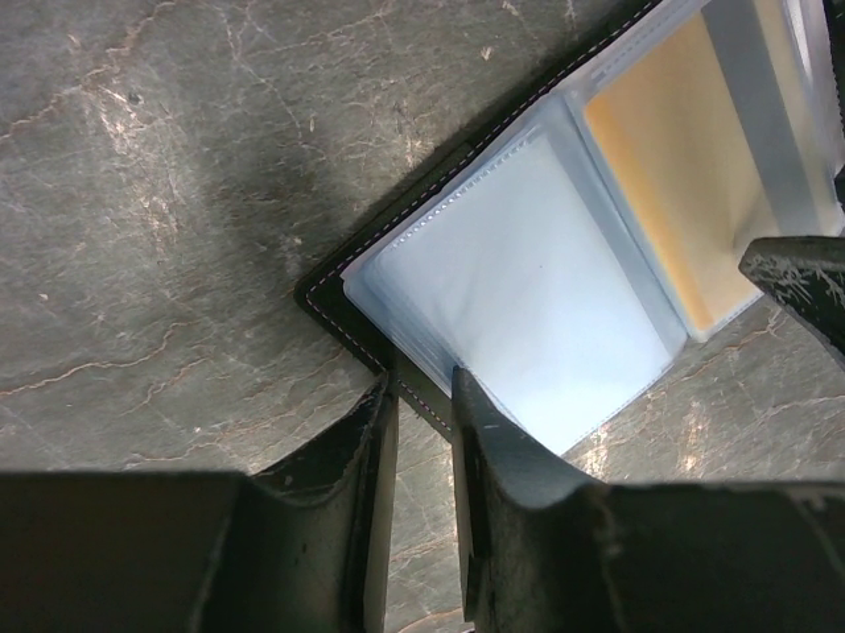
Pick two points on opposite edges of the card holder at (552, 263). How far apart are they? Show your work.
Actual size ~ 14.5 cm
Edge pixels: (405, 390), (818, 46)
Size in the image = sqrt((818 - 405)**2 + (390 - 46)**2) = 537 px
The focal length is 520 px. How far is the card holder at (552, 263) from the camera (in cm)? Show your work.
Distance = focal length * actual size / size in the image = 520 * 14.5 / 537 = 14.0 cm
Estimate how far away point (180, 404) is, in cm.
13.7
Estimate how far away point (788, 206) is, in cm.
15.5
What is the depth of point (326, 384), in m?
0.15
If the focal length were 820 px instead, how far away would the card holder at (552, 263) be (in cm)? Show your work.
Distance = focal length * actual size / size in the image = 820 * 14.5 / 537 = 22.1 cm
